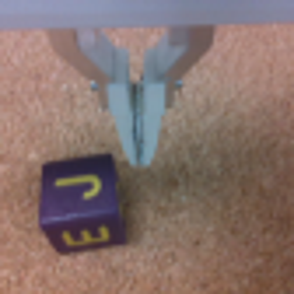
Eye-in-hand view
[request] Width of the purple block please.
A: 72 mm
B: 36 mm
[reply] B
[request] please estimate depth for the purple block
A: 351 mm
B: 38 mm
C: 167 mm
D: 79 mm
[reply] C
